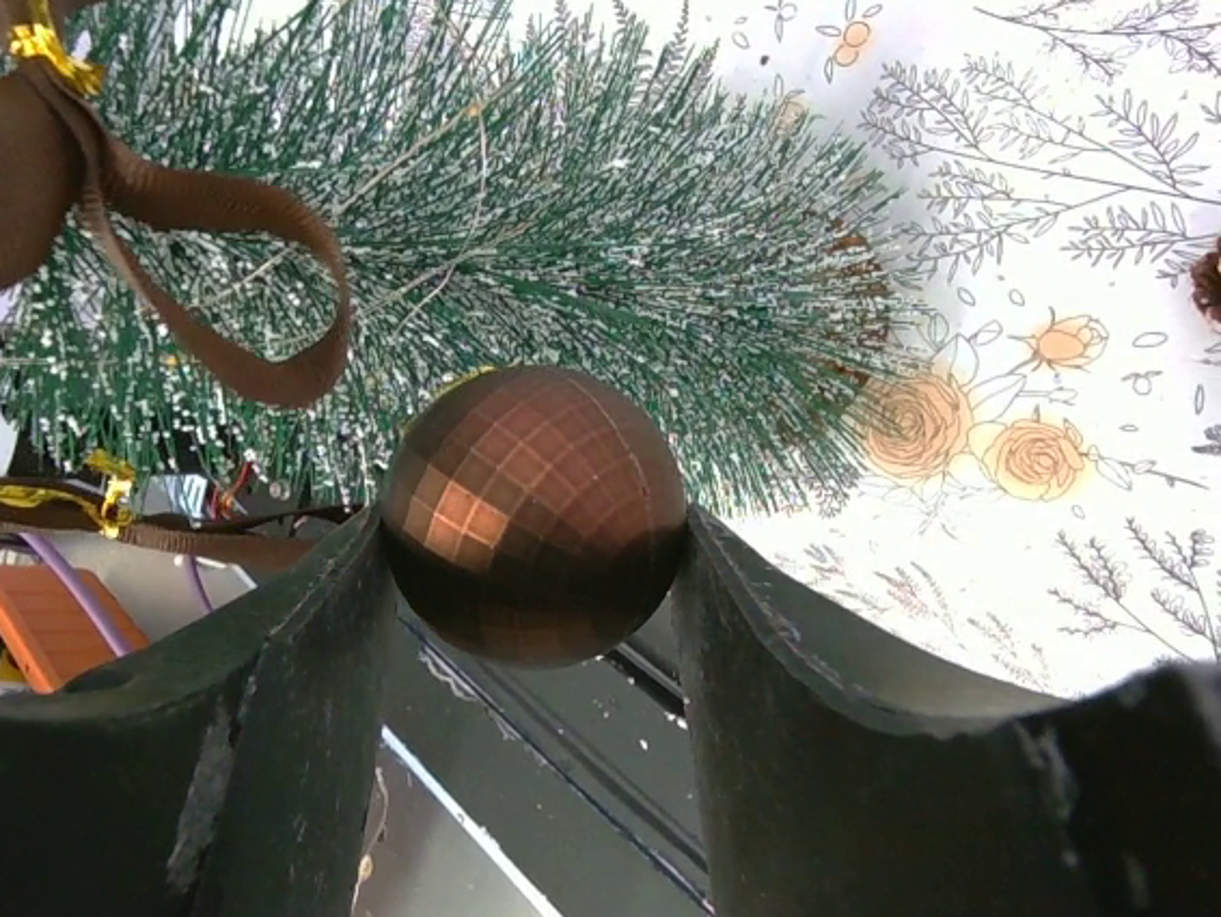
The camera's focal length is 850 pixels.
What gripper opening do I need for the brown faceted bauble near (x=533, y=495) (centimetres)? 4.6 cm
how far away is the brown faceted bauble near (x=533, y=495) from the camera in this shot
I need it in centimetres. 11.9 cm
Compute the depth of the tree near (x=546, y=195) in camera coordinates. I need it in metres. 0.185 m
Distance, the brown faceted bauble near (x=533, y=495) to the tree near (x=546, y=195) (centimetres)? 8.9 cm
